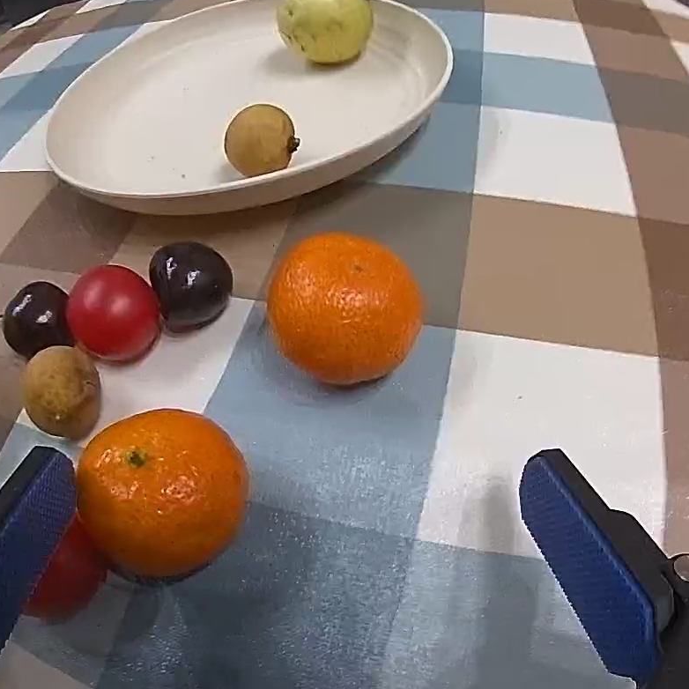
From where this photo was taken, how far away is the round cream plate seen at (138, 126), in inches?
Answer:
Close to 11.0 in.
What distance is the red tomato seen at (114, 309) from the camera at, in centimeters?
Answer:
The red tomato seen at (114, 309) sits about 16.7 cm away.
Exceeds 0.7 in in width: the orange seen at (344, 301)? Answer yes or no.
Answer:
Yes.
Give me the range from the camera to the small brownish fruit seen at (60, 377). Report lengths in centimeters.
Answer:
It's roughly 15.4 cm from the lens.
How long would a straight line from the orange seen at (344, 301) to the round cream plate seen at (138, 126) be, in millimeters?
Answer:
~198 mm
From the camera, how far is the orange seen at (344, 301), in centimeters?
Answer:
Close to 14.2 cm.
